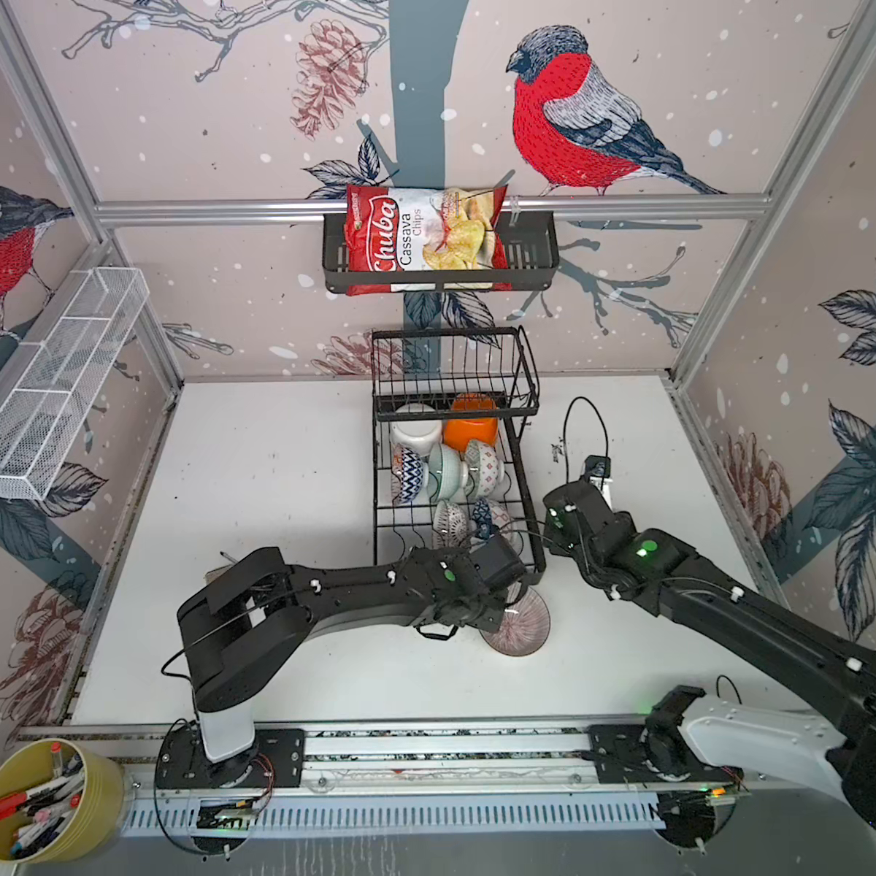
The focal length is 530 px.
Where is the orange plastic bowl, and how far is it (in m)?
(457, 433), 1.036 m
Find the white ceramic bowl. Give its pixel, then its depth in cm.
(417, 427), 104.0 cm
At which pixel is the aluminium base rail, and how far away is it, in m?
(468, 777), 0.735 m
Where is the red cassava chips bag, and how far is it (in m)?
(387, 230), 0.896 m
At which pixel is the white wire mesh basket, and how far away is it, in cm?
(23, 447), 71.7 cm
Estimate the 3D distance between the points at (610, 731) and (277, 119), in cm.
106.5
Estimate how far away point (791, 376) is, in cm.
92.9
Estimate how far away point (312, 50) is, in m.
0.79
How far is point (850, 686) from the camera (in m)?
0.43
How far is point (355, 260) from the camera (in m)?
0.91
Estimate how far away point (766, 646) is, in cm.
47.5
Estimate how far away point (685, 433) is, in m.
1.15
